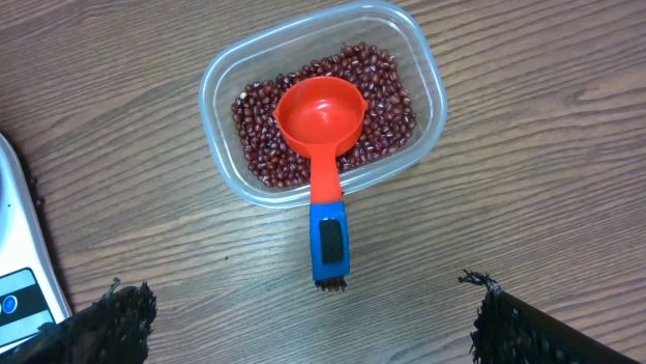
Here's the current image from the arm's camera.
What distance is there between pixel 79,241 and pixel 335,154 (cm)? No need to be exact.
roughly 25 centimeters
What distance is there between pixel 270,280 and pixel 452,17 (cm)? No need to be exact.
roughly 28 centimeters
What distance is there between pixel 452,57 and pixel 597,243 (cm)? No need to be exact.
roughly 20 centimeters
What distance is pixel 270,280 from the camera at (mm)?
Depth: 291 millimeters.
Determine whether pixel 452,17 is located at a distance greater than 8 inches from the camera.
Yes
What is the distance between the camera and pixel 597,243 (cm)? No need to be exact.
29 centimeters.
